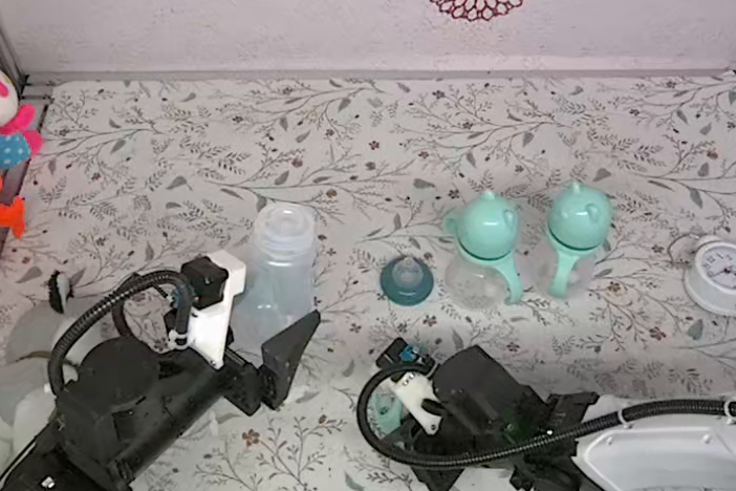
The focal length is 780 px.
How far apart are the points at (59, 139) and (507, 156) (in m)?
0.667
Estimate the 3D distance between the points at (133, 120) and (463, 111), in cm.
50.5
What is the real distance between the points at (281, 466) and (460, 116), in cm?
57.4
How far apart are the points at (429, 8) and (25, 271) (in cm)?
68.3
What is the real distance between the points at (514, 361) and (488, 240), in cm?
18.4
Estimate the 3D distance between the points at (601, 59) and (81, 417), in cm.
99.7
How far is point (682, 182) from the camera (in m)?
1.113
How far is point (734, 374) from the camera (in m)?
0.926
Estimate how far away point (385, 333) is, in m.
0.966
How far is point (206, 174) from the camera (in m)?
1.123
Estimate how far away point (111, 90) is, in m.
1.218
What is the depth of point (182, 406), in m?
0.635
